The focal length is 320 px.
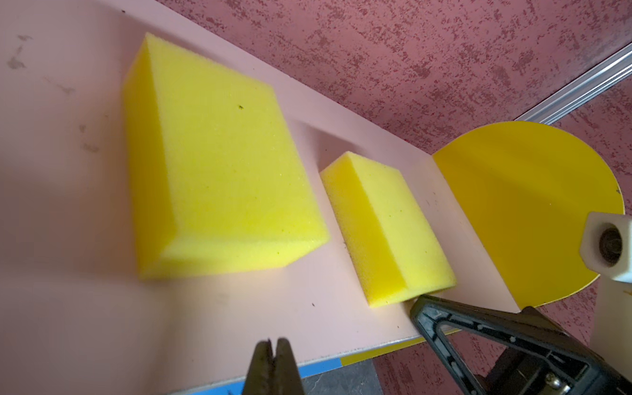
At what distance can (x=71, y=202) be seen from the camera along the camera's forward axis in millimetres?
95

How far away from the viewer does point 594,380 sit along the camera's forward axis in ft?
0.60

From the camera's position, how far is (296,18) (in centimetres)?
33.2

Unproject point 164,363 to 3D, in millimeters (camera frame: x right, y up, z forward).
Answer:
(-47, -47, 95)

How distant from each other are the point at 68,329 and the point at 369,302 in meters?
0.14

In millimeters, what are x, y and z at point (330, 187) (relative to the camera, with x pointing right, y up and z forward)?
(8, 7, 214)

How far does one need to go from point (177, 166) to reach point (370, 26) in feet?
1.14

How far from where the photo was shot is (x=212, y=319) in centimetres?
11.4

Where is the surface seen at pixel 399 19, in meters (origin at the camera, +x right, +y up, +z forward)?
(0.095, 0.197, 0.381)

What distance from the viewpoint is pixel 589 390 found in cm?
18.4

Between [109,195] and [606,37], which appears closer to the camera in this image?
[109,195]

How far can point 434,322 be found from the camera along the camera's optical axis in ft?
0.68

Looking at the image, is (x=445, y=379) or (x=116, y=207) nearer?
(x=116, y=207)

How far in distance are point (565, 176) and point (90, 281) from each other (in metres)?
0.44

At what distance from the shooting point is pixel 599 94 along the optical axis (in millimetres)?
659

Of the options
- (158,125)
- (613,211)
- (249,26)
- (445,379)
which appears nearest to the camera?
(158,125)

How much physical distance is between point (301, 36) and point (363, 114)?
18.8 cm

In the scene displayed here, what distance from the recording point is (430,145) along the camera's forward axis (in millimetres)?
673

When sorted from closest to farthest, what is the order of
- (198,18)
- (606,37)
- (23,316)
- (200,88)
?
(23,316) < (200,88) < (198,18) < (606,37)

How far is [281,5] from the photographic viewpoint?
0.32 m

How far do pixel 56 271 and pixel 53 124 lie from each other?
0.169 feet

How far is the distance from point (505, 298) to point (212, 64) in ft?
1.22

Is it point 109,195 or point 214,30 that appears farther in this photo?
point 214,30
